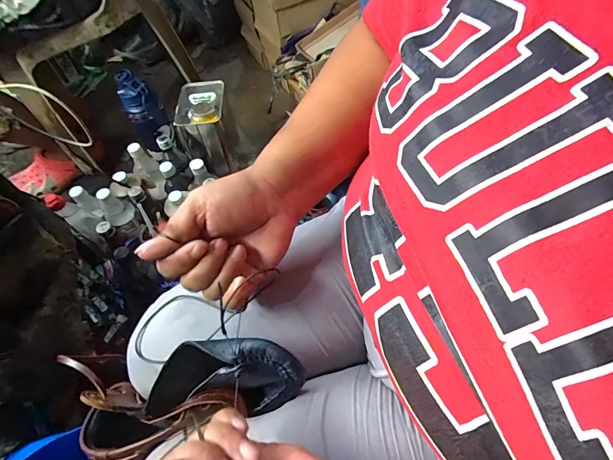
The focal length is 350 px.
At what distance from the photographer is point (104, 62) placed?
1305mm

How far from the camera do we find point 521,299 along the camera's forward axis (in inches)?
5.23

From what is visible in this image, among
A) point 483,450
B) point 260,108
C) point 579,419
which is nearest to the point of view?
point 579,419

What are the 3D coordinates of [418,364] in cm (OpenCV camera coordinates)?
(6.3, 7.7, 20.1)

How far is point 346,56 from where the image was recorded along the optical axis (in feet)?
1.02

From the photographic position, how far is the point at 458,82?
0.16 meters

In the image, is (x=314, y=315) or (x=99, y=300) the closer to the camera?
(x=314, y=315)

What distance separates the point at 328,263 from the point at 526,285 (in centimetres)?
20.6

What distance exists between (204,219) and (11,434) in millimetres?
662

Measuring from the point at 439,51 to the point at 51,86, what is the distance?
1.39m

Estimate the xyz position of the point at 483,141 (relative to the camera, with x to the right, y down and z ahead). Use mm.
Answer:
(73, -37, 147)

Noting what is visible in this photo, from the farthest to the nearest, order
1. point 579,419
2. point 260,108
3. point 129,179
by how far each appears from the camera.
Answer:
point 260,108
point 129,179
point 579,419

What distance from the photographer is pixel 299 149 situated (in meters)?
0.29

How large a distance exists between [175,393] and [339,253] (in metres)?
0.18

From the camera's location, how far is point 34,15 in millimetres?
692

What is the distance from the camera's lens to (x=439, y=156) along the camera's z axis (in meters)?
0.16

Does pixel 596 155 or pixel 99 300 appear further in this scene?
pixel 99 300

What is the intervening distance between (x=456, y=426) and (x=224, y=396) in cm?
17.1

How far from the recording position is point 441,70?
0.16 m

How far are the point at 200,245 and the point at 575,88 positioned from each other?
23.0 centimetres

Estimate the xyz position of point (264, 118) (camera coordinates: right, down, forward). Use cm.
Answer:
(-13.8, -36.3, 115.1)

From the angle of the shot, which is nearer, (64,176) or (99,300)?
(99,300)

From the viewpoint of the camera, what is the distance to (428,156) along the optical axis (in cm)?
16.3
